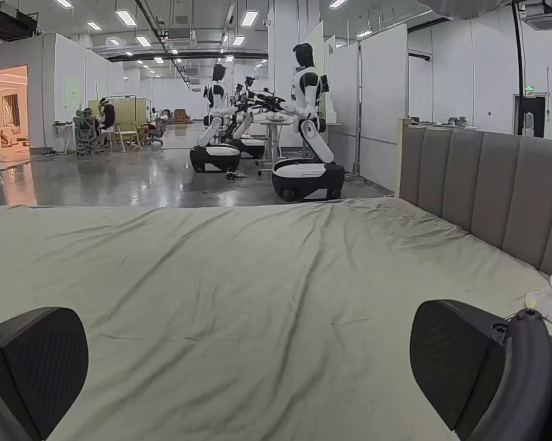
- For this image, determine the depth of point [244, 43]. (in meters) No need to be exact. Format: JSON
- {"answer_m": 7.7}
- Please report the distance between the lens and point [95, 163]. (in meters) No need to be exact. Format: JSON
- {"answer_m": 4.8}
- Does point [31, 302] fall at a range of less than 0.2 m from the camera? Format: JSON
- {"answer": false}
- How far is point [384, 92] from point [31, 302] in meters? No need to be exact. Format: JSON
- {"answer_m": 3.3}
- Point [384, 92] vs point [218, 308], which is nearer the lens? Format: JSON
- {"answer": "point [218, 308]"}
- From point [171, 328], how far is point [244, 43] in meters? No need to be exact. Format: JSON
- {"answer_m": 9.1}
